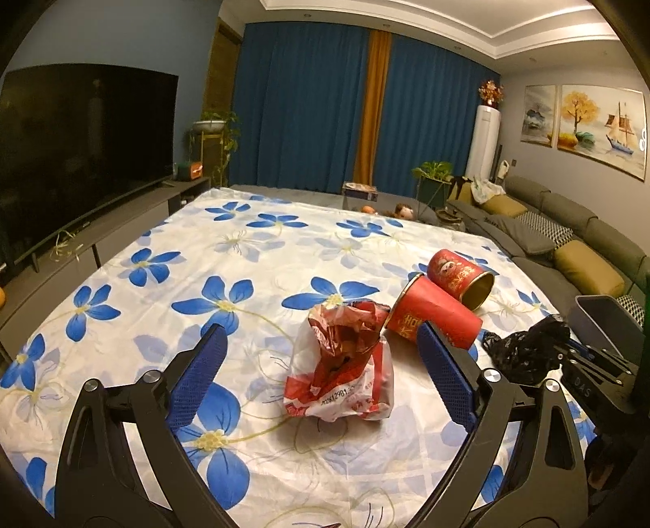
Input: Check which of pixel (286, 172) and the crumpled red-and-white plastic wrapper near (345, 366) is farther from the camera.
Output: It's pixel (286, 172).
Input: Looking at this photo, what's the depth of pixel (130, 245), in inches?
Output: Its depth is about 12.7 inches.
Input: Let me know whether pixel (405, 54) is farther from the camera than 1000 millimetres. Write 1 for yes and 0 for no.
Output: 1
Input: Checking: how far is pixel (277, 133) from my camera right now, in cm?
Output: Approximately 289.8 centimetres.
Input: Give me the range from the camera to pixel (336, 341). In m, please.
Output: Approximately 0.140 metres.
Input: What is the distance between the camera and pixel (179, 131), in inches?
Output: It's 67.9 inches away.
